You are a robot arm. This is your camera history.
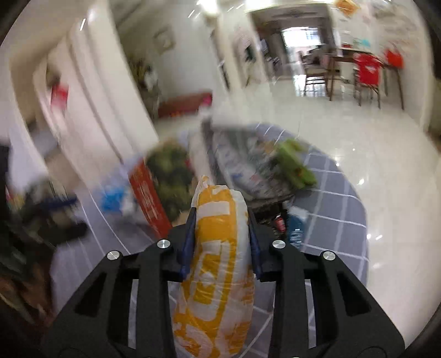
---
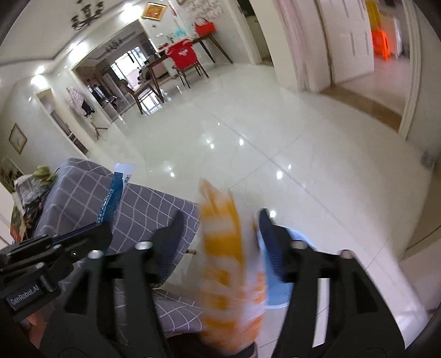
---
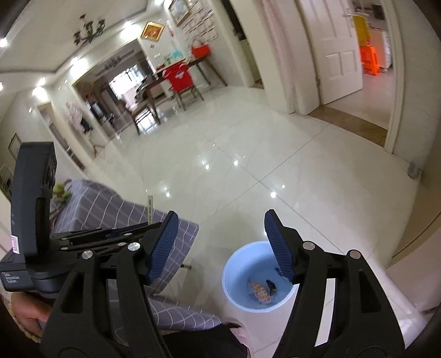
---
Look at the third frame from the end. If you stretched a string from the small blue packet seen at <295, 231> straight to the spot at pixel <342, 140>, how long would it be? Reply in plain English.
distance from the small blue packet seen at <295, 231> to the spot at pixel <342, 140> is roughly 1.62 m

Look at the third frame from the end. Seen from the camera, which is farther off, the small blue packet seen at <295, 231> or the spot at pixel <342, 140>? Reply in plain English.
Out of the small blue packet seen at <295, 231> and the spot at pixel <342, 140>, the one further from the camera is the spot at pixel <342, 140>.

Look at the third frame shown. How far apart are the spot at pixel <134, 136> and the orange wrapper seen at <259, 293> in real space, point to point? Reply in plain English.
Between the spot at pixel <134, 136> and the orange wrapper seen at <259, 293>, the distance is 3.25 m.

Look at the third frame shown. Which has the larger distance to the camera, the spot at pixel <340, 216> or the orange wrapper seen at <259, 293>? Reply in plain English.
Between the spot at pixel <340, 216> and the orange wrapper seen at <259, 293>, the more distant from the lens is the spot at pixel <340, 216>.

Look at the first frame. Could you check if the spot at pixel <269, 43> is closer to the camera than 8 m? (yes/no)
yes

